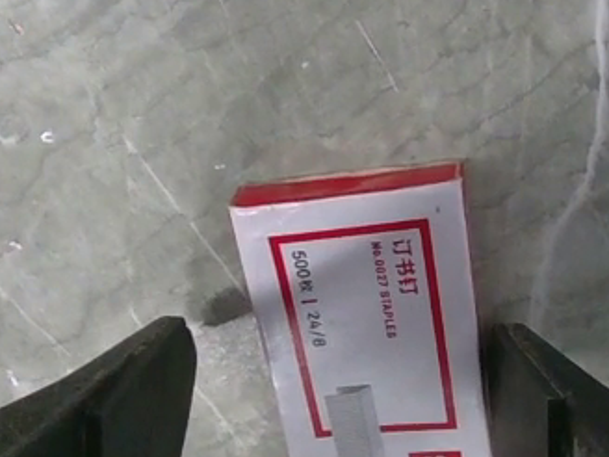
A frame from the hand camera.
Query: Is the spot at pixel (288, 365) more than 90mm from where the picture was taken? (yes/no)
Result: yes
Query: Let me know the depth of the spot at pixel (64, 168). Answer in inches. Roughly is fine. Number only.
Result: 6
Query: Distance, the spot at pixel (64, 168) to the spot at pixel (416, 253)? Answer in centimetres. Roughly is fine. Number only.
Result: 7
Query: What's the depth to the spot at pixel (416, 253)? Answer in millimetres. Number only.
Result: 133
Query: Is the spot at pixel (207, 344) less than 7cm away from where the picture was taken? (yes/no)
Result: no
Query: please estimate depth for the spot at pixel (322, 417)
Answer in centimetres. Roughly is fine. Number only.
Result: 15
